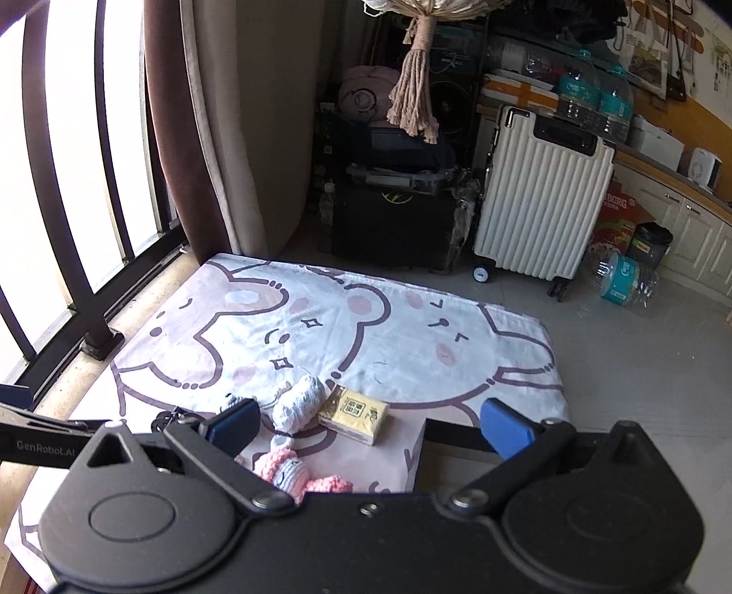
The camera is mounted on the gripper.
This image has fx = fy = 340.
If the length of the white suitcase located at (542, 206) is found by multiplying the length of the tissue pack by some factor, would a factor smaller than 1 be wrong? Yes
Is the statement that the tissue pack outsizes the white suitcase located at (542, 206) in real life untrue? Yes
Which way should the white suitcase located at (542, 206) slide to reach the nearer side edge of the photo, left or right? Right
